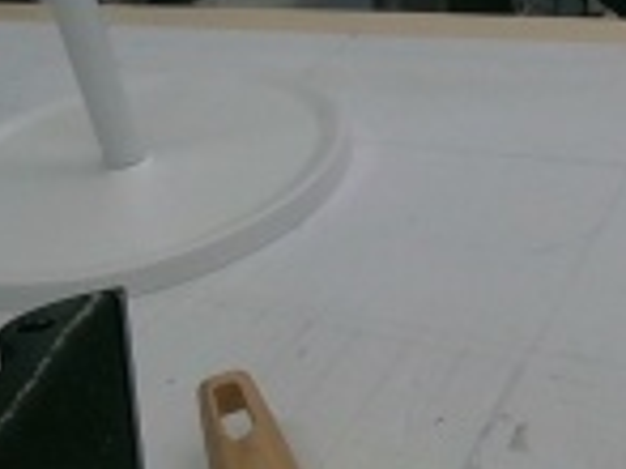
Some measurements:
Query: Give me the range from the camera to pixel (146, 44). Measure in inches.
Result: 24.5 in
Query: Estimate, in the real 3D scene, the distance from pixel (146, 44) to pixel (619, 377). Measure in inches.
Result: 17.1 in
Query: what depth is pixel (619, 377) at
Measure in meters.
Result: 0.273 m
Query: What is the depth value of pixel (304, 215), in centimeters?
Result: 38.9 cm
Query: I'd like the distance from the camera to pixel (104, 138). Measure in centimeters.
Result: 43.4 cm
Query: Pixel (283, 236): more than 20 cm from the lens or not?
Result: Yes
